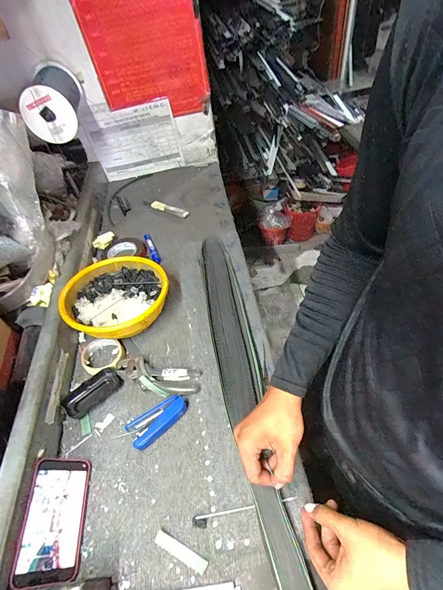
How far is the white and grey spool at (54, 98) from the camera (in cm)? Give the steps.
Edge pixels: (50, 62), (50, 143)
Physical size ≈ 22.4 cm
Apparent size = 143 - 62 = 81 px
Focal length ≈ 300 px
Depth = focal length · physical size / apparent size = 300 · 22.4 / 81 = 83.0 cm
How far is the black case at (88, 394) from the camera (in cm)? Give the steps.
Edge pixels: (66, 412), (118, 374)
Physical size ≈ 12.7 cm
Apparent size = √((118 - 66)² + (412 - 374)²) = 64 px
Depth = focal length · physical size / apparent size = 300 · 12.7 / 64 = 59.5 cm
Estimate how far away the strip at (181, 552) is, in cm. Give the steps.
Edge pixels: (156, 535), (206, 570)
Physical size ≈ 8.7 cm
Apparent size = √((206 - 156)² + (570 - 535)²) = 61 px
Depth = focal length · physical size / apparent size = 300 · 8.7 / 61 = 42.8 cm
